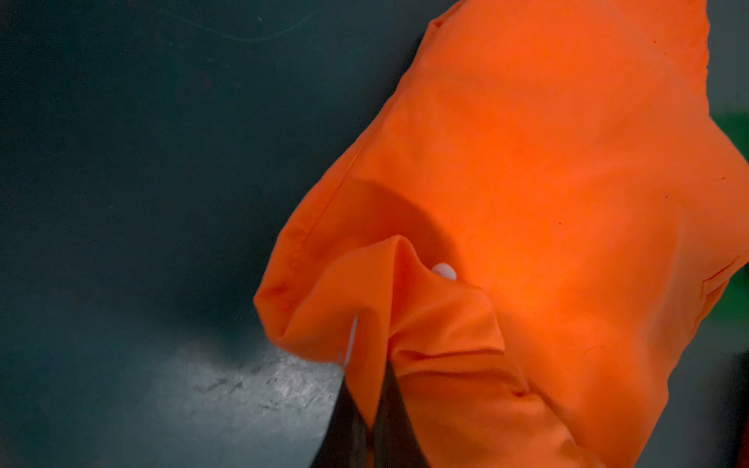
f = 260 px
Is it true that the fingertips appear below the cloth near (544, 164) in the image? yes
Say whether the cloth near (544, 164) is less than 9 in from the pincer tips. yes
